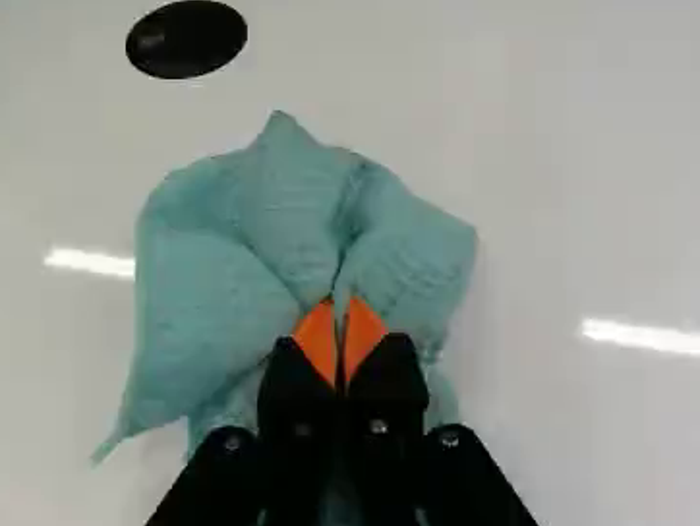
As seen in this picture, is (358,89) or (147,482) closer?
(147,482)

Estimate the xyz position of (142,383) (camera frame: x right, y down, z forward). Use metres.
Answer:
(-0.085, 0.049, 0.187)

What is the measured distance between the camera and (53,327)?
0.22m

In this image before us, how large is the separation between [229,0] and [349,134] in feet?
0.54

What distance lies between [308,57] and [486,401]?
0.25 m

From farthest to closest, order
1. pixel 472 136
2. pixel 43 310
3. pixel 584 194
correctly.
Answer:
pixel 472 136
pixel 584 194
pixel 43 310

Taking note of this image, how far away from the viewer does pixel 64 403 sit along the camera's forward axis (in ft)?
0.68

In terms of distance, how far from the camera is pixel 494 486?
113 millimetres

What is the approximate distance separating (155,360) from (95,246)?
9.5 centimetres

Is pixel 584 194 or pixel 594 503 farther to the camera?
pixel 584 194

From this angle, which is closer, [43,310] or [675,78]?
[43,310]

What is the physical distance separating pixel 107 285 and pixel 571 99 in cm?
29.5

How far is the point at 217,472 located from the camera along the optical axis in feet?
0.38

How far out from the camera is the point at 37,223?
9.88 inches

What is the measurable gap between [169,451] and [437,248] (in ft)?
0.49

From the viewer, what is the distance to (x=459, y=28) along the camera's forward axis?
0.32m

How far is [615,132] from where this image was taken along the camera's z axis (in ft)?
0.91

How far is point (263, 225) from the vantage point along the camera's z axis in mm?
223

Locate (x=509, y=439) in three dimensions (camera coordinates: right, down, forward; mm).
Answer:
(68, 75, 201)

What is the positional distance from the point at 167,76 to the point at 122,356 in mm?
194

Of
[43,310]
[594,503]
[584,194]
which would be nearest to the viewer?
[594,503]

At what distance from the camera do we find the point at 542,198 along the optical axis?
0.26 meters

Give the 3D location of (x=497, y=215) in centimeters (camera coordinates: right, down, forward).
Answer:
(8.1, -2.6, 25.3)
